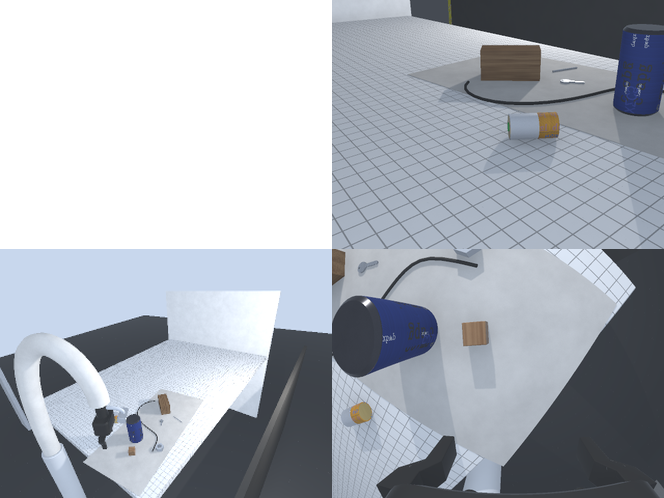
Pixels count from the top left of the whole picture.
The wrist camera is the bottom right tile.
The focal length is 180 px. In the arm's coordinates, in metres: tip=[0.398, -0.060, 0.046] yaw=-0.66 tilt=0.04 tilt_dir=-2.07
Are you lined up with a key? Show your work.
Key: at (364, 265)
Spot straight below the gripper: (513, 384)
Offset right in the image ≈ -0.231 m
Offset up in the image ≈ 0.193 m
Image right, in the arm's axes = (cos(yaw), sin(yaw)) = (cos(-0.66), sin(-0.66)) = (0.790, -0.613)
Image up, in the arm's axes = (-sin(yaw), cos(yaw)) = (0.613, 0.790)
Move = offset right × image right + offset up × image up = -0.231 × (0.790, -0.613) + 0.193 × (0.613, 0.790) = (-0.064, 0.294) m
Target = tip + move = (0.398, -0.060) + (-0.064, 0.294) = (0.334, 0.234) m
Distance to move = √((-0.064)² + 0.294²) = 0.301 m
Lined up (within 0.02 m)? 0.301 ≥ 0.02, so no
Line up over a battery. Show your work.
Battery: at (356, 414)
Spot straight below the gripper: (513, 384)
Offset right in the image ≈ -0.249 m
Offset up in the image ≈ -0.041 m
Image right, in the arm's axes = (cos(yaw), sin(yaw)) = (cos(-0.66), sin(-0.66)) = (0.790, -0.613)
Image up, in the arm's axes = (-sin(yaw), cos(yaw)) = (0.613, 0.790)
Move = offset right × image right + offset up × image up = -0.249 × (0.790, -0.613) + (-0.041) × (0.613, 0.790) = (-0.222, 0.120) m
Target = tip + move = (0.398, -0.060) + (-0.222, 0.120) = (0.176, 0.060) m
Distance to move = √((-0.222)² + 0.120²) = 0.252 m
Lined up to begin with (within 0.02 m)? 0.252 ≥ 0.02, so no
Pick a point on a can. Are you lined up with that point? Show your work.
Can: at (379, 334)
Spot straight below the gripper: (513, 384)
Offset right in the image ≈ -0.098 m
Offset up in the image ≈ 0.074 m
Image right, in the arm's axes = (cos(yaw), sin(yaw)) = (cos(-0.66), sin(-0.66)) = (0.790, -0.613)
Image up, in the arm's axes = (-sin(yaw), cos(yaw)) = (0.613, 0.790)
Move = offset right × image right + offset up × image up = -0.098 × (0.790, -0.613) + 0.074 × (0.613, 0.790) = (-0.032, 0.119) m
Target = tip + move = (0.398, -0.060) + (-0.032, 0.119) = (0.366, 0.059) m
Distance to move = √((-0.032)² + 0.119²) = 0.123 m
Lined up (within 0.02 m)? 0.123 ≥ 0.02, so no
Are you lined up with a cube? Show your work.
Cube: at (475, 333)
Spot straight below the gripper: (513, 384)
Offset right in the image ≈ -0.044 m
Offset up in the image ≈ 0.067 m
Image right, in the arm's axes = (cos(yaw), sin(yaw)) = (cos(-0.66), sin(-0.66)) = (0.790, -0.613)
Image up, in the arm's axes = (-sin(yaw), cos(yaw)) = (0.613, 0.790)
Move = offset right × image right + offset up × image up = -0.044 × (0.790, -0.613) + 0.067 × (0.613, 0.790) = (0.006, 0.080) m
Target = tip + move = (0.398, -0.060) + (0.006, 0.080) = (0.404, 0.020) m
Distance to move = √(0.006² + 0.080²) = 0.080 m
Lined up (within 0.02 m)? 0.080 ≥ 0.02, so no
